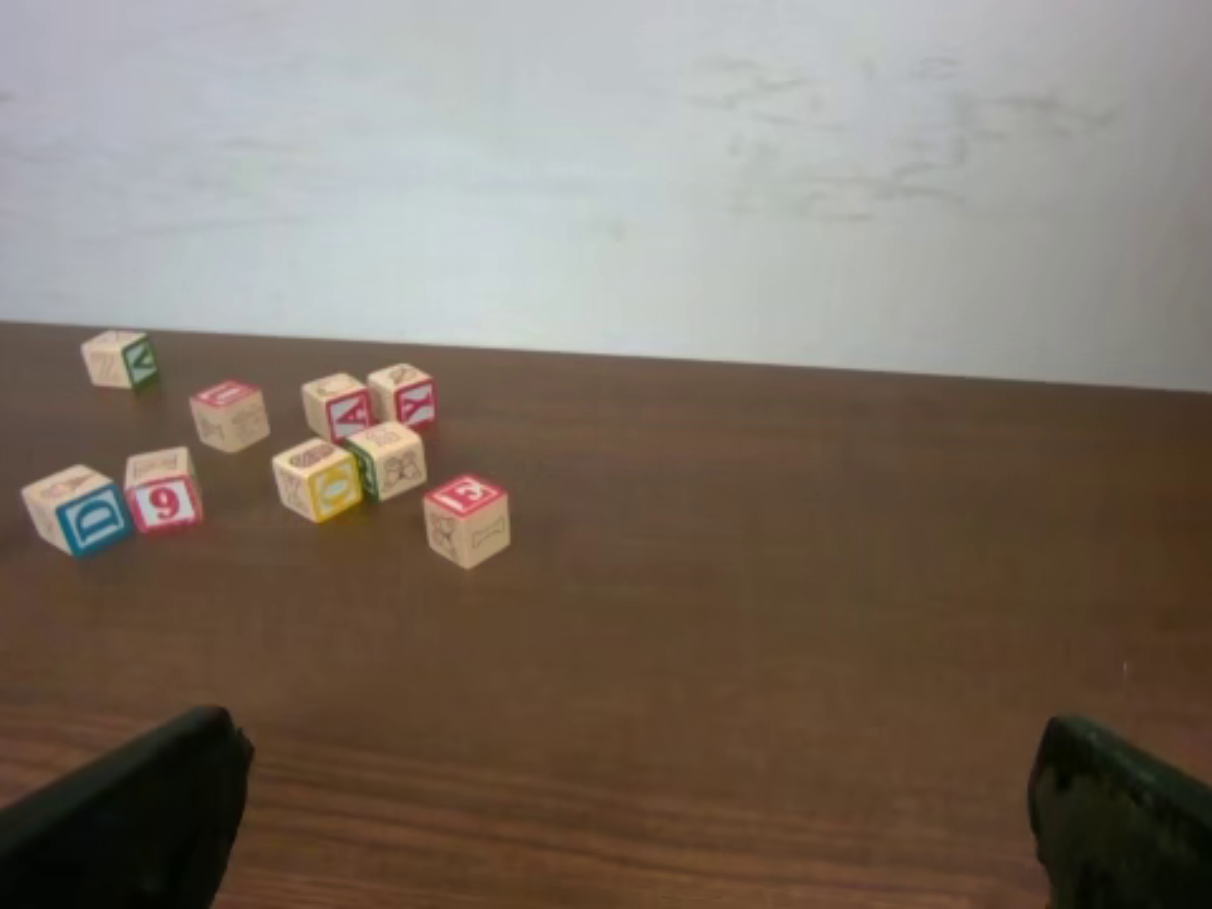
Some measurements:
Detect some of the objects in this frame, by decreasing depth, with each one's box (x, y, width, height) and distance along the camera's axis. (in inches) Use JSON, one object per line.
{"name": "wooden alphabet block", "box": [83, 331, 76, 58], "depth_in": 21.8}
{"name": "wooden alphabet block", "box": [369, 364, 68, 65], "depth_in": 20.0}
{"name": "wooden alphabet block", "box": [303, 374, 73, 70], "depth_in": 19.5}
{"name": "wooden alphabet block", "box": [189, 381, 81, 71], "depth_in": 19.0}
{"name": "wooden alphabet block", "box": [343, 422, 84, 80], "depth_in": 17.3}
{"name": "wooden alphabet block", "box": [273, 439, 91, 84], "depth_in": 16.6}
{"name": "wooden alphabet block", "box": [124, 447, 78, 86], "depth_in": 16.2}
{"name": "wooden alphabet block", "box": [23, 465, 111, 91], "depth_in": 15.5}
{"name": "wooden alphabet block", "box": [424, 475, 86, 93], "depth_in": 15.2}

